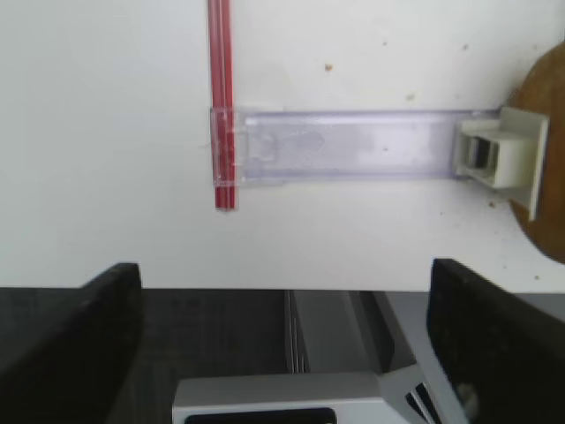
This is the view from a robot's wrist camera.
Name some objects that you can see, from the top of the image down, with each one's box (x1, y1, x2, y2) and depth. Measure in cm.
- red stick: [207, 0, 236, 210], 20.3 cm
- white plastic part: [454, 107, 549, 221], 17.6 cm
- clear plastic case: [211, 108, 494, 186], 22.1 cm

